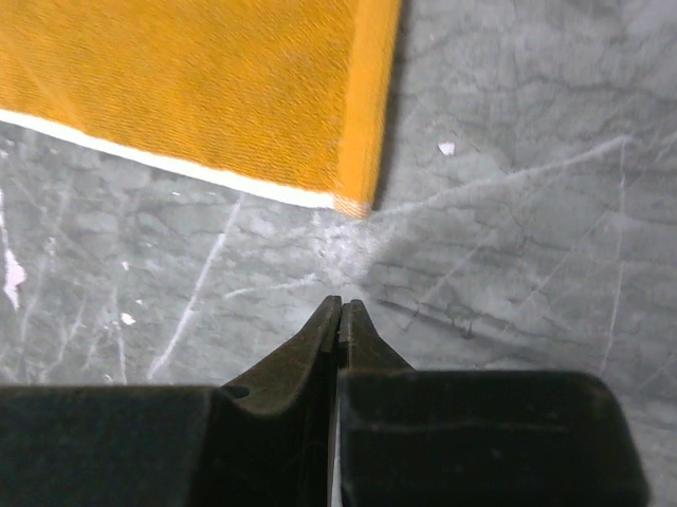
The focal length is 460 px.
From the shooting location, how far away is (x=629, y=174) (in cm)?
11.4

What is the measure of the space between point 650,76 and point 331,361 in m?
0.100

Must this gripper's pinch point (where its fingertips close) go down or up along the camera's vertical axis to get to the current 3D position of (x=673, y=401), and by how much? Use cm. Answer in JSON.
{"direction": "down", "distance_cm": 2.5}

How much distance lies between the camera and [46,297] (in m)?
0.246

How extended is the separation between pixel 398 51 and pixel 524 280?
7.6 cm

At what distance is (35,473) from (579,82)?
0.128 metres

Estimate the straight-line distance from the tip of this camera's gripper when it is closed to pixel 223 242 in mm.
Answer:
60

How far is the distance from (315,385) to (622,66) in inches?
4.09

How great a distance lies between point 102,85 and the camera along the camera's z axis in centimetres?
17.7

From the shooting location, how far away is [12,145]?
8.51 inches

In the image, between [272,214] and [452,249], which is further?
[272,214]

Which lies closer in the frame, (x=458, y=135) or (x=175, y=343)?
(x=458, y=135)

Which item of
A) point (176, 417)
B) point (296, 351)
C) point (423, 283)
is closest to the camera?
point (176, 417)

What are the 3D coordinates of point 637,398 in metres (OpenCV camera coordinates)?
(0.089, 0.043, 0.131)

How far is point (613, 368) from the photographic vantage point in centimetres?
13.2

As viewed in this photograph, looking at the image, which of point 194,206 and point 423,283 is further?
point 194,206

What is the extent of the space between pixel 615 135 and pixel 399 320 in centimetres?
8.6

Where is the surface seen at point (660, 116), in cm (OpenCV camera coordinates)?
(7.9, -3.3, 10.7)

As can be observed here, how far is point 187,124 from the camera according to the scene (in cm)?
16.7

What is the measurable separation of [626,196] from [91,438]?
12.7 centimetres

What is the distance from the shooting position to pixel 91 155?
19.7 centimetres

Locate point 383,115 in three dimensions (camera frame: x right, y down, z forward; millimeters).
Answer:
(13, -41, 136)

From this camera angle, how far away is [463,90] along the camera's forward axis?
125 millimetres

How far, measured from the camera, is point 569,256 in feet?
0.416

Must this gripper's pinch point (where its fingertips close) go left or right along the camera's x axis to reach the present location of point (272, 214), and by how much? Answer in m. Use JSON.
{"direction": "left", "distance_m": 0.025}

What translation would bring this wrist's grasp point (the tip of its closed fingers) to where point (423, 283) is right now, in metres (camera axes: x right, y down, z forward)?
(0.026, -0.008, 0.000)

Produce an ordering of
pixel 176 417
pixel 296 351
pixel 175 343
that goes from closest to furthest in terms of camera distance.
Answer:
pixel 176 417 < pixel 296 351 < pixel 175 343
